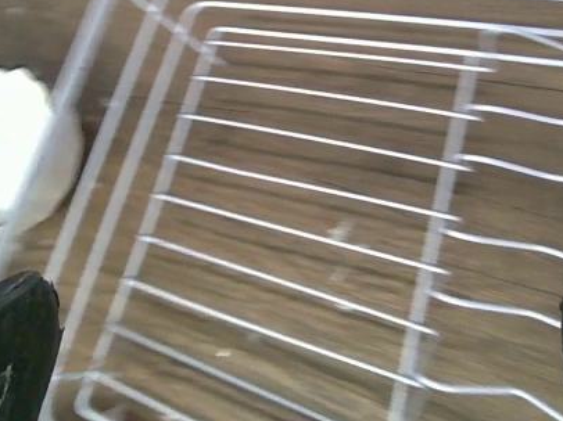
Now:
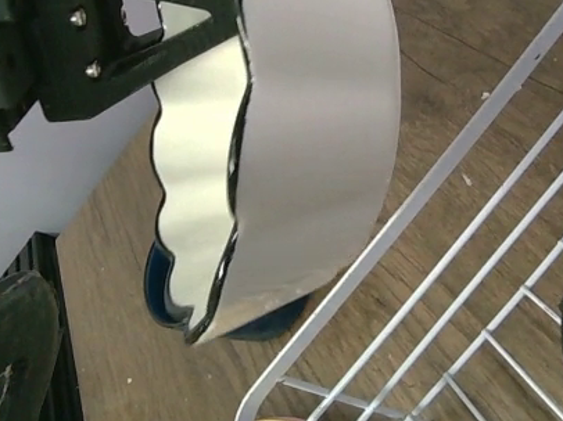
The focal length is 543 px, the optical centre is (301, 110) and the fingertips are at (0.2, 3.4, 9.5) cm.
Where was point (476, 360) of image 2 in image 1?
[131, 307]
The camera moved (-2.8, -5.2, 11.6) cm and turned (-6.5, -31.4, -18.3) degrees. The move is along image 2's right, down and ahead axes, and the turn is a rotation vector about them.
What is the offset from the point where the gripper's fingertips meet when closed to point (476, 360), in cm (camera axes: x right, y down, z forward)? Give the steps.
Match in image 1: (131, 307)
Lens distortion: small
Without the rotation = (131, 307) rotated by (6.5, 31.4, 18.3) degrees = (392, 221)
Shift in y = 221 - 360 = -139 px
Pixels from centre = 221 - 110 = 111 px
Depth = (focal length * move down - pixels from centre * move ahead) / shift = (543 * (-5.2) - 111 * 11.6) / (-139) = (-2823.6 - 1287.6) / (-139) = -4111.2 / (-139) = 29.6 cm
Right of the camera ~ 9.7 cm
Down from the camera ~ 13.8 cm
Offset = (right, down, depth) - fingertips = (9.7, 13.8, 29.6) - (0.2, 3.4, 9.5) = (9.5, 10.4, 20.1) cm
Between the fingers? no
